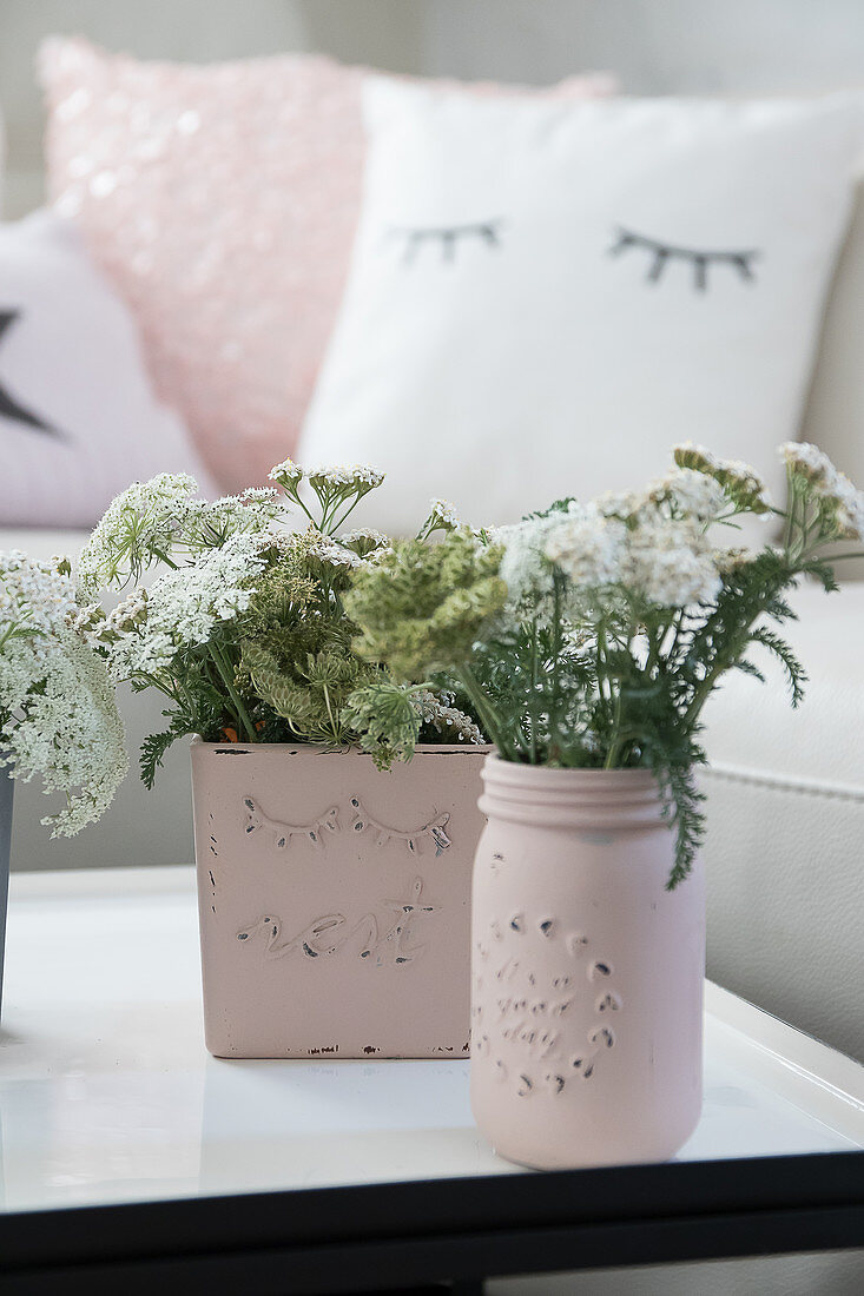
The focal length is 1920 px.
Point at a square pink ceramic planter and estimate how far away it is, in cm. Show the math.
Location: (335, 899)
Opposite edges: (322, 749), (348, 1055)
Size in the image = √((348 − 322)² + (1055 − 749)²) = 307 px
Actual size ≈ 14.4 cm
Distance = focal length × actual size / size in the image = 1920 × 14.4 / 307 = 90.1 cm
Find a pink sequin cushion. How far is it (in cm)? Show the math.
Location: (219, 224)
Opposite edges: (180, 65), (282, 457)
Size in the image = √((282 − 180)² + (457 − 65)²) = 405 px
Actual size ≈ 41.1 cm
Distance = focal length × actual size / size in the image = 1920 × 41.1 / 405 = 194.8 cm
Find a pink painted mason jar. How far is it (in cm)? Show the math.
Location: (584, 970)
Opposite edges: (568, 772), (595, 1164)
Size in the image = √((595 − 568)² + (1164 − 772)²) = 393 px
Actual size ≈ 15.5 cm
Distance = focal length × actual size / size in the image = 1920 × 15.5 / 393 = 75.7 cm
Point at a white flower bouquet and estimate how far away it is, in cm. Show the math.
Location: (257, 616)
Opposite edges: (98, 527), (479, 740)
Size in the image = √((479 − 98)² + (740 − 527)²) = 436 px
Actual size ≈ 20.3 cm
Distance = focal length × actual size / size in the image = 1920 × 20.3 / 436 = 89.4 cm
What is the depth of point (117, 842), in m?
1.315
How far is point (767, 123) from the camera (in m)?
1.712
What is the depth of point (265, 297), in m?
1.932
